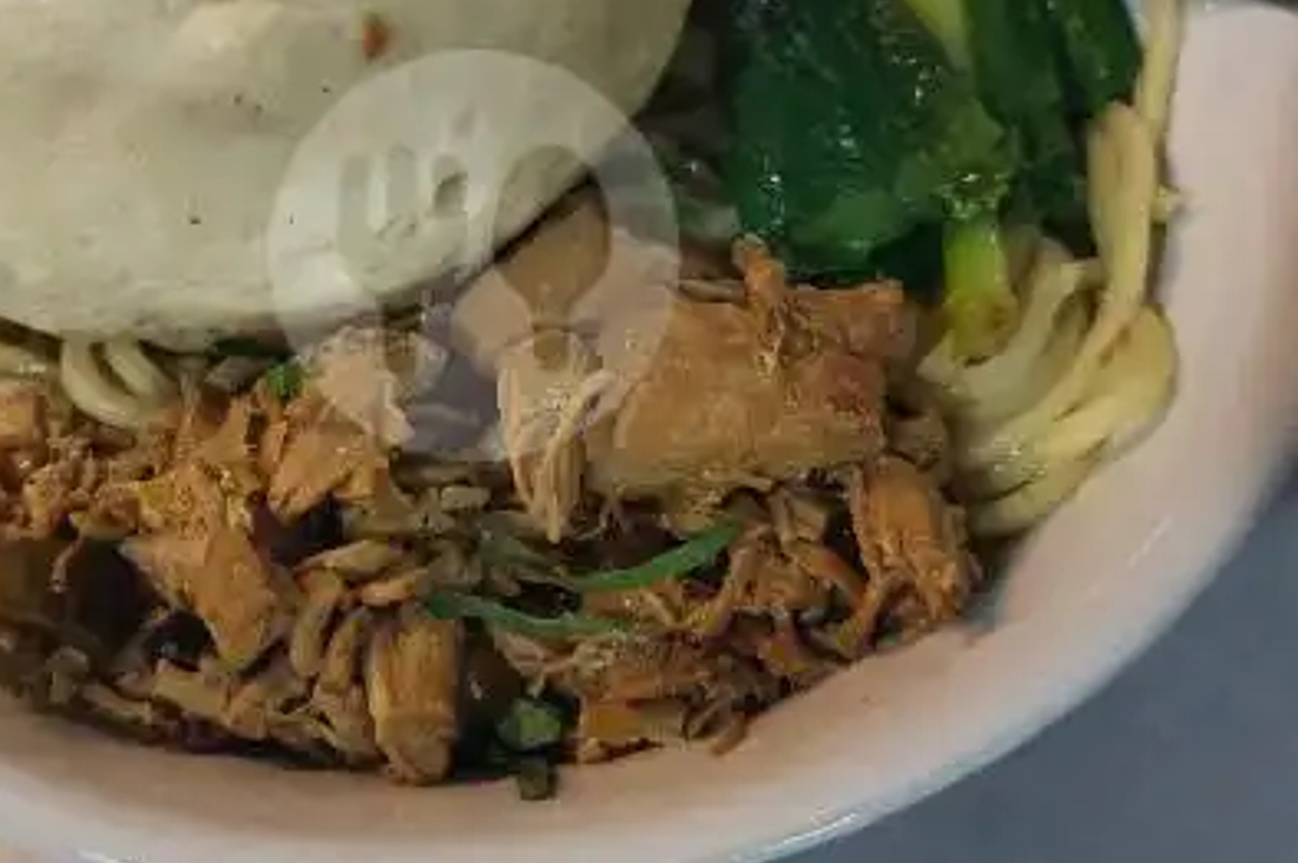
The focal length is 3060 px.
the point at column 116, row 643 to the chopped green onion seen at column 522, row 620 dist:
4.3 centimetres.
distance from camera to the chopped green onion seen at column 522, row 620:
30.6 centimetres.
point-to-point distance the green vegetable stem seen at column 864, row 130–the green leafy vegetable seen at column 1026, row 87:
2.3 centimetres.
